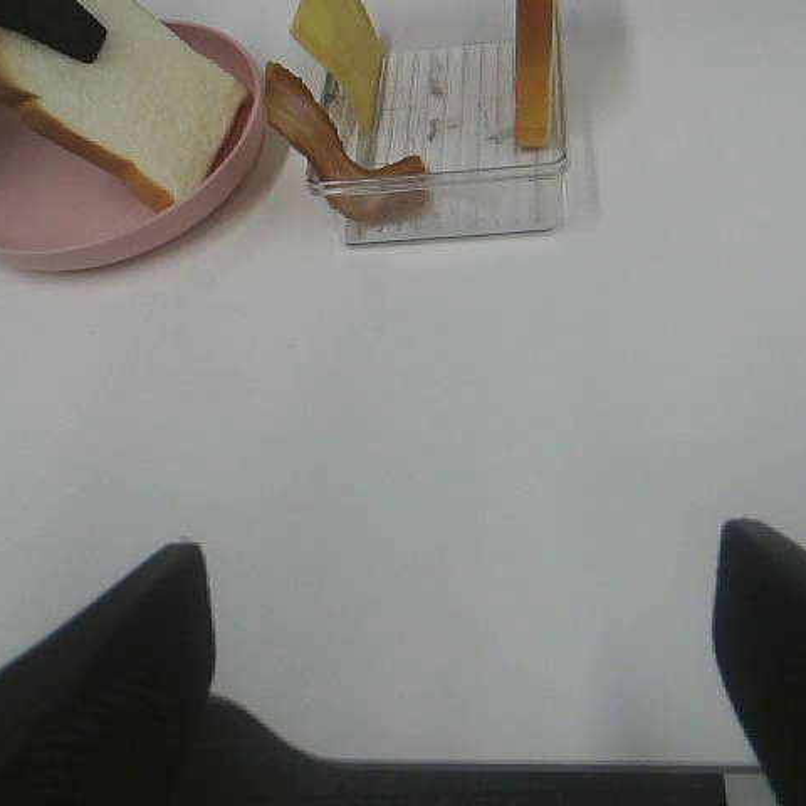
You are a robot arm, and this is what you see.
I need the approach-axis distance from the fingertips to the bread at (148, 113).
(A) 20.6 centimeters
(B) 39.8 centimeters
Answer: B
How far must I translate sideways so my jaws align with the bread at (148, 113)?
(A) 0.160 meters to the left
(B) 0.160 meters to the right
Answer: A
